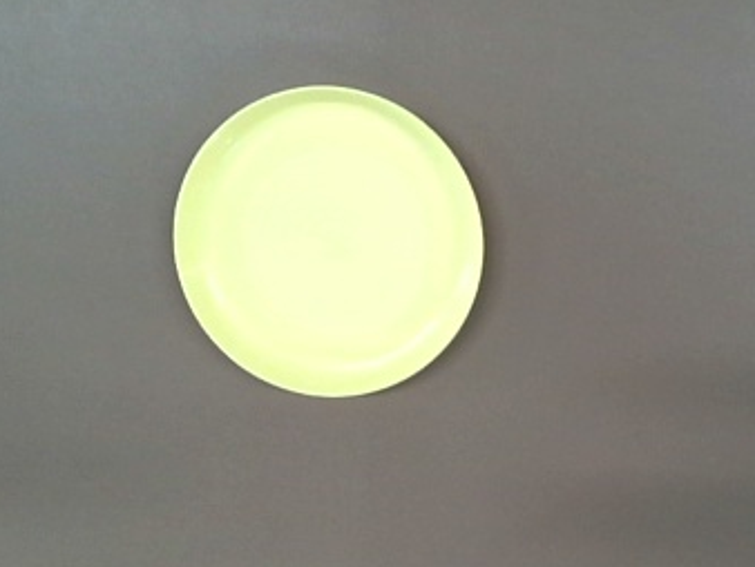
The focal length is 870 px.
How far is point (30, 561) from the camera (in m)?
0.59
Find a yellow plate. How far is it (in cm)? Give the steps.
Position in the image: (329, 246)
Opposite edges: (329, 88), (329, 396)
Span in the image = 396 - 88 = 308 px
True span: about 18.5 cm
Distance from the camera = focal length * true span / span in the image = 870 * 18.5 / 308 = 52.3 cm
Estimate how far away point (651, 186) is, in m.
0.52
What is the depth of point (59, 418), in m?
0.56
